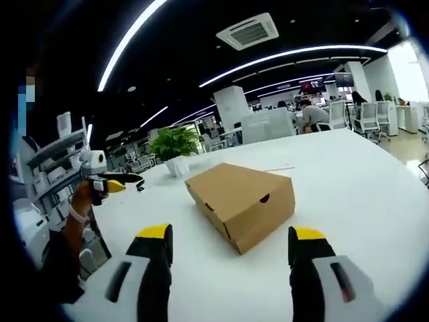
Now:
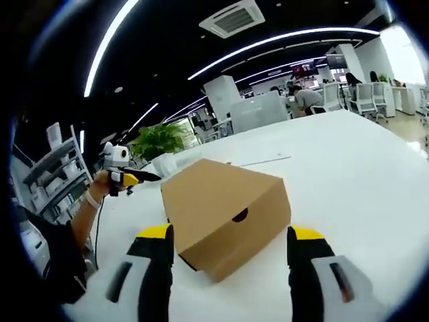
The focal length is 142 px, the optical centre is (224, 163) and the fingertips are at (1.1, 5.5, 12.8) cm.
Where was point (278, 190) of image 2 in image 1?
[286, 186]
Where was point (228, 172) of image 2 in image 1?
[246, 172]
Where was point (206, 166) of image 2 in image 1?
[227, 167]
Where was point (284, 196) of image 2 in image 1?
[291, 191]
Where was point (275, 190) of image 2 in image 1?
[285, 185]
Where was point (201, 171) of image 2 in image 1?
[223, 172]
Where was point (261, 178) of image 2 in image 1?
[275, 178]
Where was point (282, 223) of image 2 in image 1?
[288, 212]
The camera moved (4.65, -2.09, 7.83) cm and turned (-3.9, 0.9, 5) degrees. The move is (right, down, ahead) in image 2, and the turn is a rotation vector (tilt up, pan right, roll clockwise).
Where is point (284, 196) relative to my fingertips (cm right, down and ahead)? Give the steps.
In image 1: (291, 191)
Lens distortion: small
Corrected for the turn = (291, 191) rotated by (3.9, -0.9, -5) degrees = (289, 175)
Shift in y = 175 - 196 = -21 px
Pixels from centre = 175 - 163 = 12 px
Depth = (focal length * move down - pixels from centre * move ahead) / shift = (142 * (-2.09) - 12 * 7.83) / (-21) = (-296.78 - 93.96) / (-21) = -390.74 / (-21) = 18.6 cm
Right of the camera ≈ 8.5 cm
Down from the camera ≈ 4.6 cm
From the fingertips = (right, down, depth) - fingertips = (8.5, 4.6, 18.6) - (1.1, 5.5, 12.8) = (7.4, -0.9, 5.8) cm
Would the fingertips close on that exact spot? no
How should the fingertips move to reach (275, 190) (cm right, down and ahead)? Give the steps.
In image 1: (285, 185)
Lens distortion: small
Corrected for the turn = (285, 185) rotated by (3.9, -0.9, -5) degrees = (283, 170)
Shift in y = 170 - 190 = -20 px
Pixels from centre = 170 - 163 = 7 px
Depth = (focal length * move down - pixels from centre * move ahead) / shift = (142 * (-2.09) - 7 * 7.83) / (-20) = (-296.78 - 54.81) / (-20) = -351.59 / (-20) = 17.6 cm
Right of the camera ≈ 6.7 cm
Down from the camera ≈ 3.5 cm
From the fingertips = (right, down, depth) - fingertips = (6.7, 3.5, 17.6) - (1.1, 5.5, 12.8) = (5.6, -2.0, 4.8) cm
Would the fingertips close on that exact spot? no
